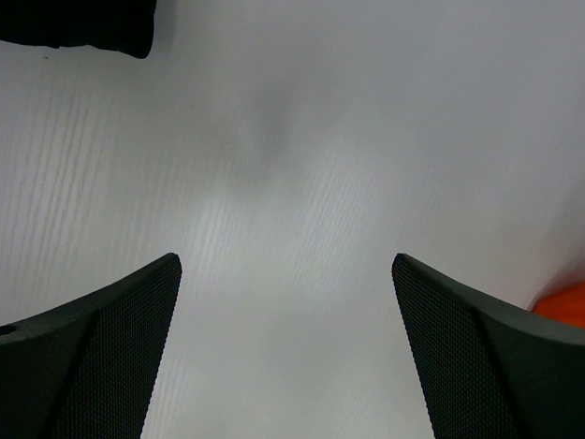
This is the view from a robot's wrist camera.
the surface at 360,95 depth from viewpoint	25 cm.
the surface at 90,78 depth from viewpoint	21 cm.
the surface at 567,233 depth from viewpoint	33 cm.
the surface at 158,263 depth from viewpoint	13 cm.
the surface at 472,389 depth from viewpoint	9 cm.
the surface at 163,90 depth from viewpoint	22 cm.
